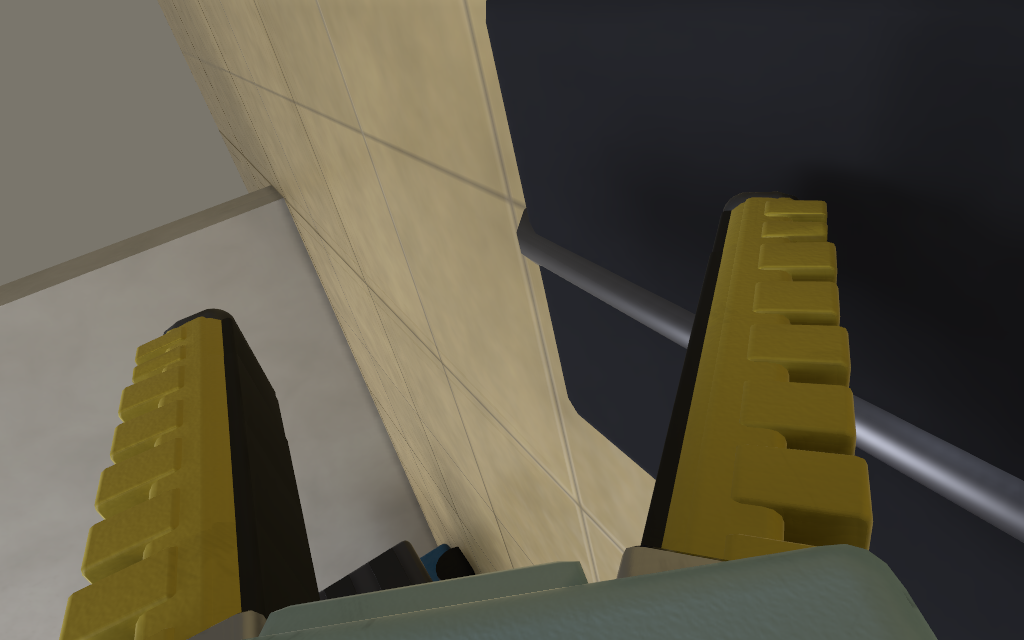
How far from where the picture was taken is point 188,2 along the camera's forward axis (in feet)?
7.656

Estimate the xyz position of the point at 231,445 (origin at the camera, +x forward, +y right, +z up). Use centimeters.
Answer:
(9.7, -4.4, -2.0)

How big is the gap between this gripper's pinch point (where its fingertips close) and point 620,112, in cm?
8.5

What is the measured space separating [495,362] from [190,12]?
90.71 inches

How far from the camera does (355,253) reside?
162.8cm

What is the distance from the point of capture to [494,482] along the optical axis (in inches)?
54.96

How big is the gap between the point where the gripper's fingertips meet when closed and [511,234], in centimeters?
55.9

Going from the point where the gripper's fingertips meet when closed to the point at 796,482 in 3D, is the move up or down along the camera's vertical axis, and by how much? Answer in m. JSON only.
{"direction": "down", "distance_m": 0.020}

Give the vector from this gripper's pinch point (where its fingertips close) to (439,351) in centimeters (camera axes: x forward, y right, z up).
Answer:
(114.0, -14.4, -6.9)

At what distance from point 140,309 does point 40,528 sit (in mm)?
1028

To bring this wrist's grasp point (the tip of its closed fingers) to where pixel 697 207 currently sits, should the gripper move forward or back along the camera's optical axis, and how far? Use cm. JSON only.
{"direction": "forward", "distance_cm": 3.5}

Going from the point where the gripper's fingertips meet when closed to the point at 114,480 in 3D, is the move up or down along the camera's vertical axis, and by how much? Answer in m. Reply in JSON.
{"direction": "down", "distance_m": 0.027}

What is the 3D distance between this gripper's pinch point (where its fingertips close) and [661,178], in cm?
7.8

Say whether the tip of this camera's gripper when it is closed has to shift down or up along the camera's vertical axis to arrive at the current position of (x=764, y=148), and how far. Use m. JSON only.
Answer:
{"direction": "up", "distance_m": 0.038}

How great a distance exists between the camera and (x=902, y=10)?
0.108 m

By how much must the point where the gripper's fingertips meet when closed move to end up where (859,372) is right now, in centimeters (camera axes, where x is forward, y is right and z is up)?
(1.1, 9.3, -1.6)

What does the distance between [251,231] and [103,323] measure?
64.5 cm

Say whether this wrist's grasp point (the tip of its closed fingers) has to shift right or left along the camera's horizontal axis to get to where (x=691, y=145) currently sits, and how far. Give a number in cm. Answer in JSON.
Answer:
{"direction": "right", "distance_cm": 5.6}

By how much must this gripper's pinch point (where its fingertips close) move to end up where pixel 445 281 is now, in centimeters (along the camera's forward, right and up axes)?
(86.7, -10.2, 6.0)

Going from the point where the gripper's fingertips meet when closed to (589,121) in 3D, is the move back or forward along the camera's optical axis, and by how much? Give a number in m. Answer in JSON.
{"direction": "forward", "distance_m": 0.061}
